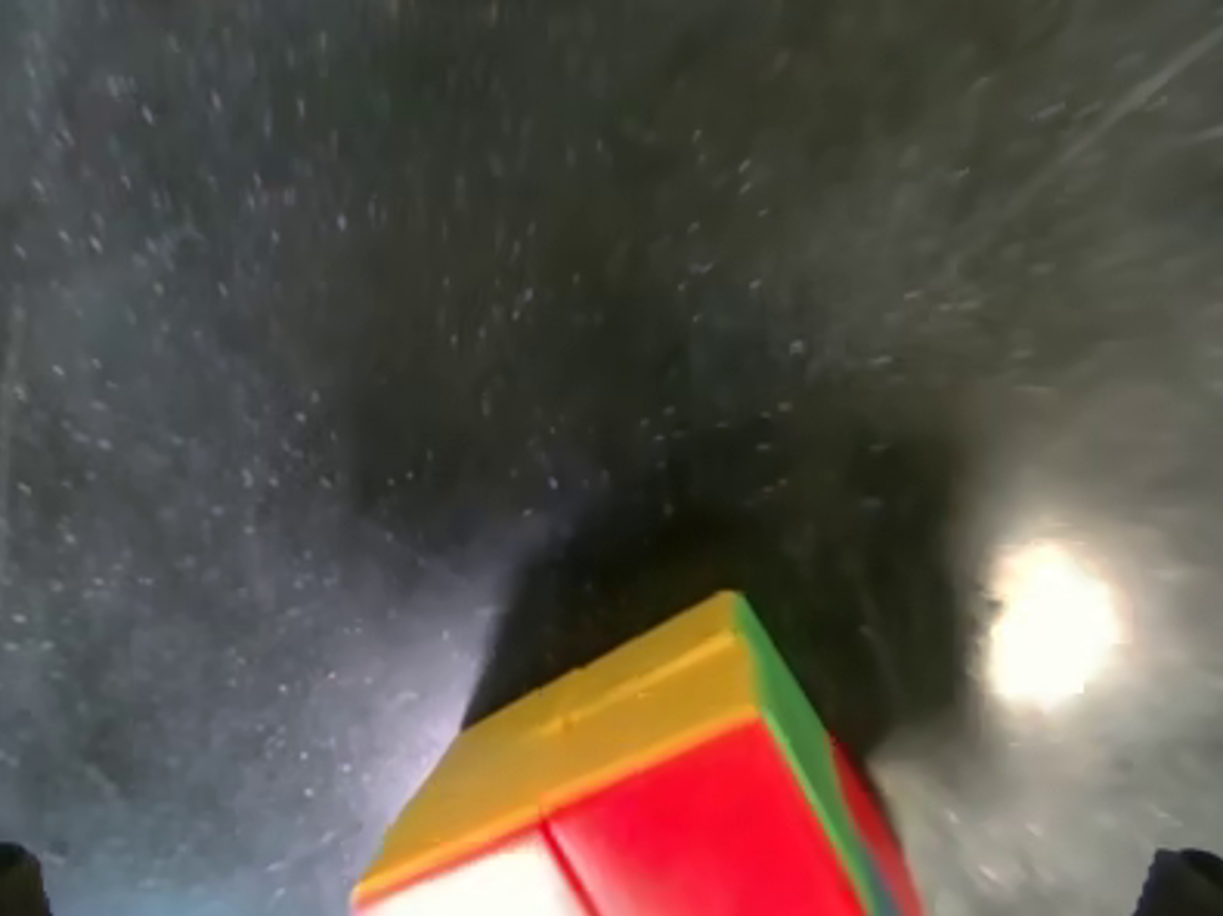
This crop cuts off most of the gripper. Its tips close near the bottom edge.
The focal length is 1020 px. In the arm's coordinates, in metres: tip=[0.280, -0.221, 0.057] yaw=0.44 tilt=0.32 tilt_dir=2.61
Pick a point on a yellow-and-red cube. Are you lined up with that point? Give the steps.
Yellow-and-red cube: pixel (639, 908)
Going straight down, the gripper lands at: (554, 832)
Offset right in the picture ≈ 0.009 m
Offset up in the picture ≈ -0.006 m
Picture right, in the arm's axes = (cos(yaw), sin(yaw)) = (cos(0.44), sin(0.44)) = (0.905, 0.426)
Picture up, in the arm's axes = (-sin(yaw), cos(yaw)) = (-0.426, 0.905)
Move = offset right · picture right + offset up · picture up = 0.009 · (0.905, 0.426) + (-0.006) · (-0.426, 0.905) = (0.011, -0.002) m
New position = tip + move = (0.280, -0.221) + (0.011, -0.002) = (0.291, -0.223) m
Distance to move = √(0.011² + (-0.002)²) = 0.011 m
Lined up (within 0.02 m)? 0.011 < 0.02, so yes
